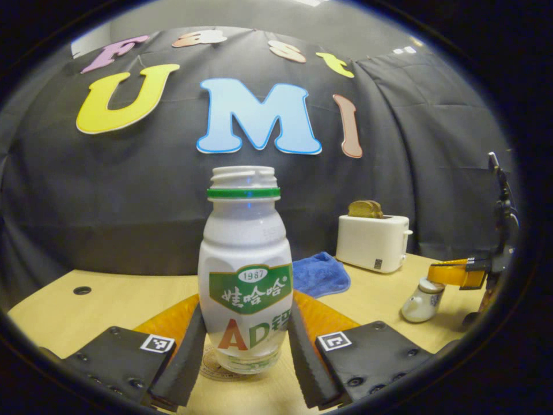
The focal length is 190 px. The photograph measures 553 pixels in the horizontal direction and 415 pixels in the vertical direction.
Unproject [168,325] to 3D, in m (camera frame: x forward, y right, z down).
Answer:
(0.071, -0.057, 0.076)

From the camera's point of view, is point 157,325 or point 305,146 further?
point 305,146

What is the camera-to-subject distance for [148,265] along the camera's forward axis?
15.25 inches

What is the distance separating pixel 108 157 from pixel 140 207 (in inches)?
7.42

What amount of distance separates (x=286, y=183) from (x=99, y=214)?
20.72 inches

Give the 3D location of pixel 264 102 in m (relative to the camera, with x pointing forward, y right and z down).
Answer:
(0.465, -0.021, -0.346)

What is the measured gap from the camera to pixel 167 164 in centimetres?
38.3

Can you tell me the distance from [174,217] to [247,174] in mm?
393

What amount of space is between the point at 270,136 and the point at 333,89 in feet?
1.39

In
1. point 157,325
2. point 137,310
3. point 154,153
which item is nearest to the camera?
point 157,325

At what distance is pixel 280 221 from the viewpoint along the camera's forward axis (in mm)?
102

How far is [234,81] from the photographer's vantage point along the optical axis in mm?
425

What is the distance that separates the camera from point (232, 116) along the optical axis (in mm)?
434

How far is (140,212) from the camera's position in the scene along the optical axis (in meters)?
0.37

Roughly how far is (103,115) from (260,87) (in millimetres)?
486

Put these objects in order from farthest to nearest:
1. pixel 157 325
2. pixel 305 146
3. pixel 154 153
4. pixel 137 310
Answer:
pixel 305 146, pixel 154 153, pixel 137 310, pixel 157 325

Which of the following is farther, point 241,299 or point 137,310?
point 137,310

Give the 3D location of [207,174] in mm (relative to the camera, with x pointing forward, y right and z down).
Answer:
(423, -166, -92)

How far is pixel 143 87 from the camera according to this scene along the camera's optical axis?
1.046 feet

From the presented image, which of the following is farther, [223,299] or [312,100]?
[312,100]

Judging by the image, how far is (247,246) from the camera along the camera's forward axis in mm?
84

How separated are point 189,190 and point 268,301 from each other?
395 mm

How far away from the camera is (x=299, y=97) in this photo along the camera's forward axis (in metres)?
0.51
